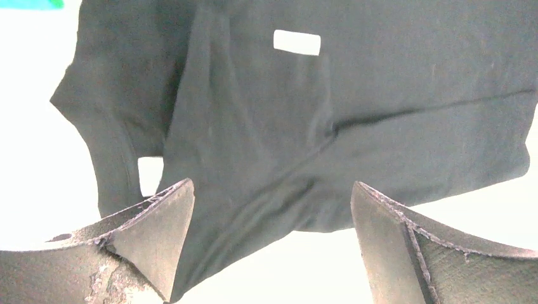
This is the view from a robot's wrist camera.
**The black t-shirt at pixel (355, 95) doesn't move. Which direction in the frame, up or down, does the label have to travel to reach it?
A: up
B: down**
B

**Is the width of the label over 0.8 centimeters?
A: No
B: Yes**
B

